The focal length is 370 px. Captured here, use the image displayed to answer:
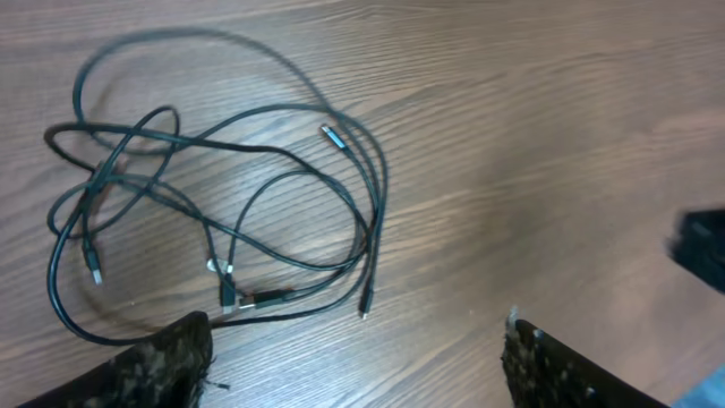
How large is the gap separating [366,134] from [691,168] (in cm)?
54.8

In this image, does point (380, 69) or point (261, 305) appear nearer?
point (261, 305)

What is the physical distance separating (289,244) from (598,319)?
44.6cm

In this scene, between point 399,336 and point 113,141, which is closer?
point 113,141

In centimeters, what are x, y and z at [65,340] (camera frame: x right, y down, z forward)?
(-23.9, 10.9, 29.1)

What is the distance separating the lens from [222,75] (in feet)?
1.069

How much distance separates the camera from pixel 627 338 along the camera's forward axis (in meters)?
0.532

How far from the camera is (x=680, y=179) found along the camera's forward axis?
56.2cm

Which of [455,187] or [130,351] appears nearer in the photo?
[130,351]

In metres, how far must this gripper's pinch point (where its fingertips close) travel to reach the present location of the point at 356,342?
0.306

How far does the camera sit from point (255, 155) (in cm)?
33.8

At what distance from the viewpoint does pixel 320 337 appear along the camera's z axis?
36.7 centimetres

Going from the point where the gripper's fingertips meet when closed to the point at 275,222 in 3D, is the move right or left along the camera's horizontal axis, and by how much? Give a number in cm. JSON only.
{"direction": "left", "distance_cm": 8.2}

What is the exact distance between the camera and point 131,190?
30.4cm

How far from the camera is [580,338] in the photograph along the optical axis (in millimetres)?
498

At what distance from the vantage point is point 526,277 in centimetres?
45.9

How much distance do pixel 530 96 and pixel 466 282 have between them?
0.789 ft

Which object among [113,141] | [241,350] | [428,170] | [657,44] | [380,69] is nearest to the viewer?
[113,141]

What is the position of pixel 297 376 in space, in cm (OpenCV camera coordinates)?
(-6.5, 16.9, 36.0)

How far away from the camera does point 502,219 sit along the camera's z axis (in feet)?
1.450

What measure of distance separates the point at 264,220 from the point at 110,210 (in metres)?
0.124

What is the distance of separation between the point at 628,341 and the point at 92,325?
2.170ft

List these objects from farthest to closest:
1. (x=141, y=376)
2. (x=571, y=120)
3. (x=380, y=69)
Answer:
(x=571, y=120) → (x=380, y=69) → (x=141, y=376)

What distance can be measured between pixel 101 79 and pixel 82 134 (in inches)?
1.83

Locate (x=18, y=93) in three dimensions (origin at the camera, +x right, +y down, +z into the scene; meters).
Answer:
(-0.261, -0.084, 0.276)

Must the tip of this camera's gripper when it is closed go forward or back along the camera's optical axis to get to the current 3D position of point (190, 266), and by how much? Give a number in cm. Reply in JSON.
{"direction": "forward", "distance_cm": 22.7}

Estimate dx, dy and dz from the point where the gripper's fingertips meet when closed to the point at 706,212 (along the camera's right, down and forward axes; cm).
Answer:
(21.5, -2.9, 13.2)
